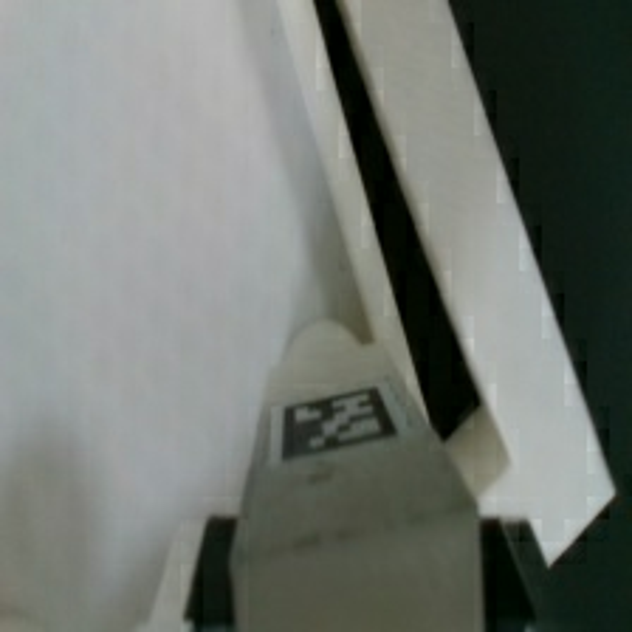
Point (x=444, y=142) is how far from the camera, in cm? 11.3
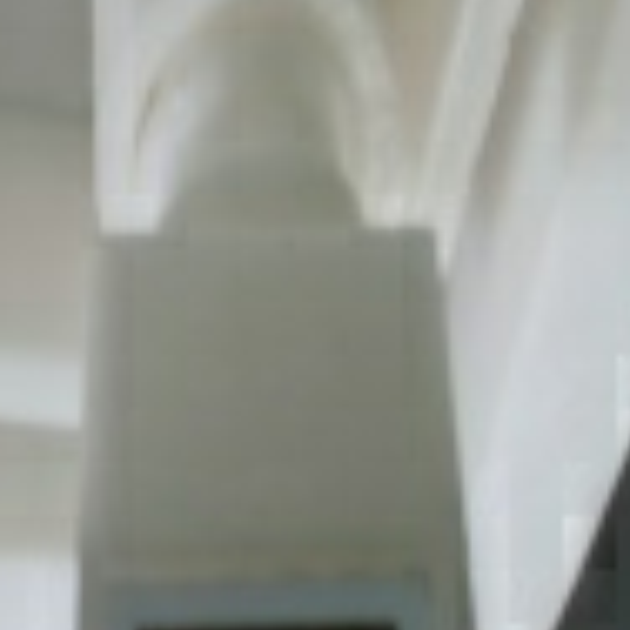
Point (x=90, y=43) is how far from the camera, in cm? 13.9
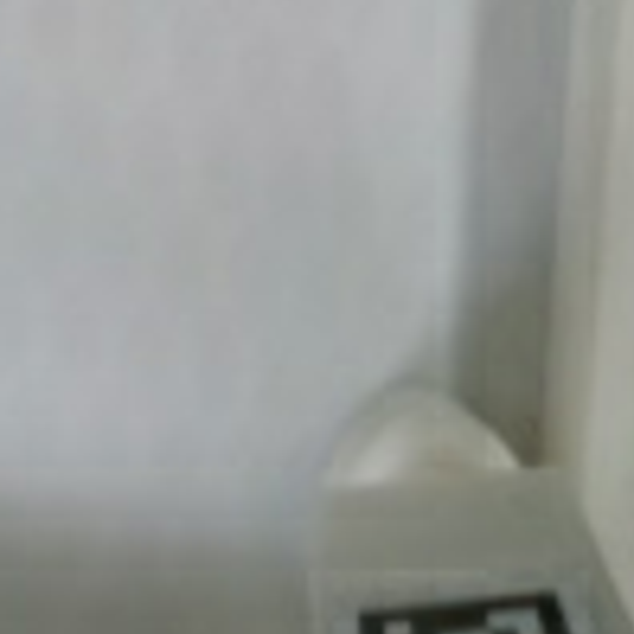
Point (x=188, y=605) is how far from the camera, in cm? 16.1
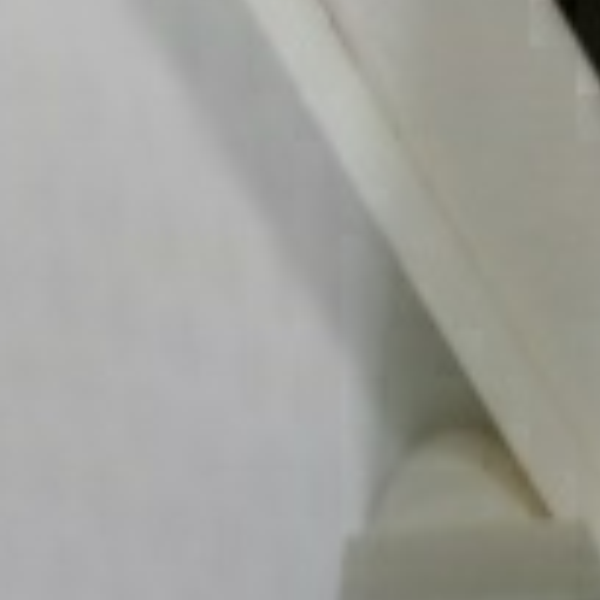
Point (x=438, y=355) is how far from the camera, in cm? 14.7
